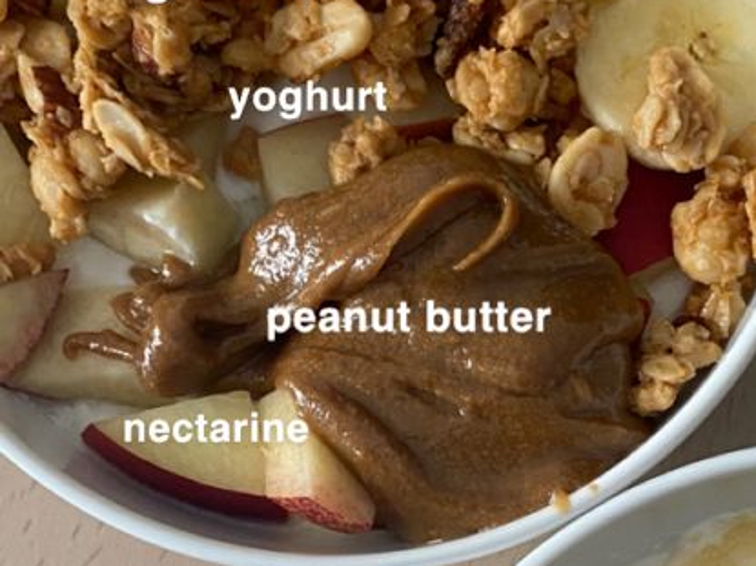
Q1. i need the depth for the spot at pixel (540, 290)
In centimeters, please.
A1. 38.9cm.

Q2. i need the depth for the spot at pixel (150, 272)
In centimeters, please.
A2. 40.5cm.

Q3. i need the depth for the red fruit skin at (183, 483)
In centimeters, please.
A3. 39.9cm.

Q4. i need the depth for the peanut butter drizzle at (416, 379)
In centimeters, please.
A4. 39.0cm.

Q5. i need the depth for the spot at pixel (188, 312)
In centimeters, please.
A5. 39.4cm.

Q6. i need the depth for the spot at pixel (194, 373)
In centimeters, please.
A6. 39.6cm.

